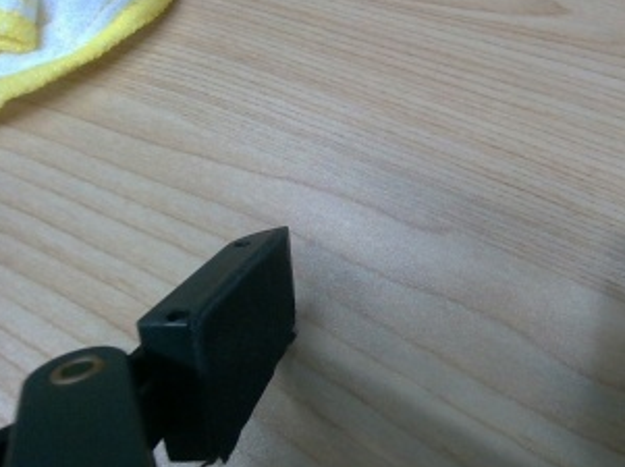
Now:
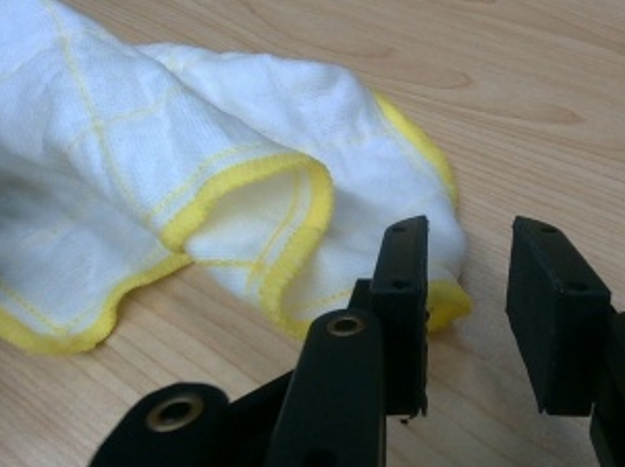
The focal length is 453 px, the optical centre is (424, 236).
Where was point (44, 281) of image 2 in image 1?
out of view
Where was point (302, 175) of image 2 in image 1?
moved
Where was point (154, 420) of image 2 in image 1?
on the gripper
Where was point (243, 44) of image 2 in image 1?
out of view
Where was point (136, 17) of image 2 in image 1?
out of view
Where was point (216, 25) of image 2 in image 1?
out of view
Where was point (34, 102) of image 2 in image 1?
out of view
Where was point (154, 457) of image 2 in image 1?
on the gripper
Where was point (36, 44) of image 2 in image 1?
out of view
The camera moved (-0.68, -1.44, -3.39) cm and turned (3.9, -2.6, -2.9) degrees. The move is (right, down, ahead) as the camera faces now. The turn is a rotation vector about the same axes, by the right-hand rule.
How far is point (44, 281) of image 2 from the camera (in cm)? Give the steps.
Same point in image 1: out of view, so can't triangulate
Depth ≈ 15.1 cm
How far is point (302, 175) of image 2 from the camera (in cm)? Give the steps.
Same point in image 1: it moved, so can't triangulate
Depth ≈ 12.4 cm
